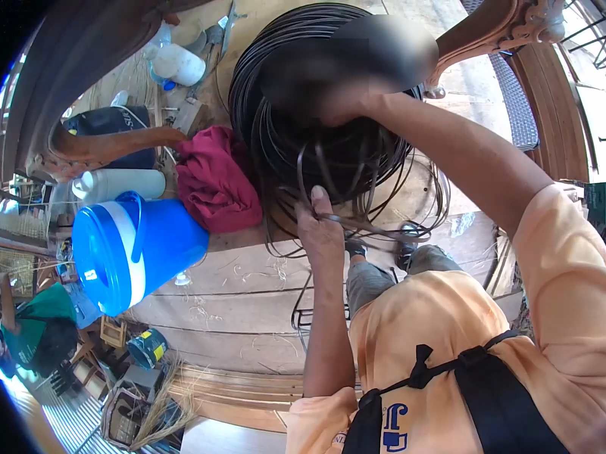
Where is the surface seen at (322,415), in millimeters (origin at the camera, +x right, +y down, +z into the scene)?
(18, 246, 229)

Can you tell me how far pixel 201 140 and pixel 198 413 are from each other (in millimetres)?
2104

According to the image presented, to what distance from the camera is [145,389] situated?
53.44 inches

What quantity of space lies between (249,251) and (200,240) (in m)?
0.823

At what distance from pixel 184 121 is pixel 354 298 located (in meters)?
0.653

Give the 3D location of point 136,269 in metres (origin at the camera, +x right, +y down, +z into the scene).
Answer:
(-0.235, 0.056, 0.261)

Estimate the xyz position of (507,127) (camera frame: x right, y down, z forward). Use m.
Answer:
(0.402, -0.210, 0.299)

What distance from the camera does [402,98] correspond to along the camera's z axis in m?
0.199

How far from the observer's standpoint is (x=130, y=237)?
26.3cm

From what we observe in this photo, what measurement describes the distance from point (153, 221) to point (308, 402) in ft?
1.193

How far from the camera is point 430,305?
0.977 ft

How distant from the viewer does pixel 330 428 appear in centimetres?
21.6

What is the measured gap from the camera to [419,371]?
21.3 cm

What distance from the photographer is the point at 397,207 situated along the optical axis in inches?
14.91

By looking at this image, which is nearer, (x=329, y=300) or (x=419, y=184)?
(x=329, y=300)

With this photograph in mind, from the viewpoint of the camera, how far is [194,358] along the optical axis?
1595mm

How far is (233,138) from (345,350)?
1.275 ft

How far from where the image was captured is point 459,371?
0.167 m

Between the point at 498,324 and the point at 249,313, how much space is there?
4.567 feet

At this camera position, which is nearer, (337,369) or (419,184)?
(337,369)
